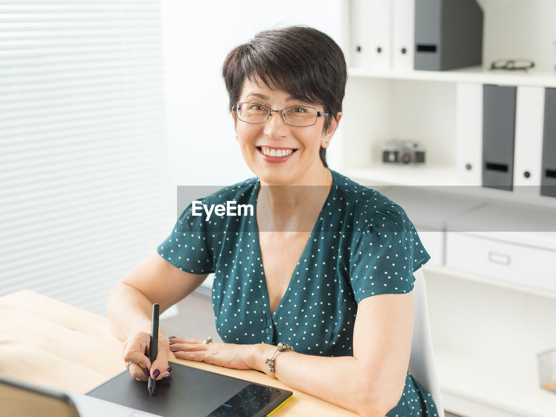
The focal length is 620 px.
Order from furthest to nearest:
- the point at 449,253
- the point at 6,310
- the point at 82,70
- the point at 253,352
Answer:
the point at 82,70 → the point at 449,253 → the point at 6,310 → the point at 253,352

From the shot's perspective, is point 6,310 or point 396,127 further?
point 396,127

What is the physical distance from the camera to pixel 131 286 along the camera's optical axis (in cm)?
148

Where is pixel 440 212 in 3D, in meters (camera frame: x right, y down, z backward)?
(0.60, 0.02, -2.29)

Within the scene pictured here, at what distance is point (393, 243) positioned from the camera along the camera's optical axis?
4.03 ft

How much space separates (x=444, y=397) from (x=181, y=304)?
1.59m

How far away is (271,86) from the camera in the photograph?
1295 mm

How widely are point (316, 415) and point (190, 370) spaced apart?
0.86ft

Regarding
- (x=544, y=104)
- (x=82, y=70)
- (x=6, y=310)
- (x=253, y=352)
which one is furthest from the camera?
(x=82, y=70)

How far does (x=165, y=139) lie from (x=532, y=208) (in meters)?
1.87

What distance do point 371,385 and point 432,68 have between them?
1366mm

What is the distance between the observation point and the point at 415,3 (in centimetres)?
209

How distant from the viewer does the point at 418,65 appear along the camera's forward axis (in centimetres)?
216

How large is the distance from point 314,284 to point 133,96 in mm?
2074

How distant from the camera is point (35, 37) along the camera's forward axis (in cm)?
264

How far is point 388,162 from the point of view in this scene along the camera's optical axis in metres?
2.51

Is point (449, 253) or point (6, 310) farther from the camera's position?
point (449, 253)

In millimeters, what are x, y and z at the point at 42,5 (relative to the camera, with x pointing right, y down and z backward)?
(-1018, -880, -2656)

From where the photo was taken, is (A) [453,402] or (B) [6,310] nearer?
(B) [6,310]

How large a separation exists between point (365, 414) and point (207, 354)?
33 cm

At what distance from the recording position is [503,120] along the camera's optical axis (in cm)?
199

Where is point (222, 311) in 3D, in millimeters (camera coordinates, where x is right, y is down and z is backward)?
(-131, 241, -1444)

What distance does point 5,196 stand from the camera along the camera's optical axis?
2649 mm
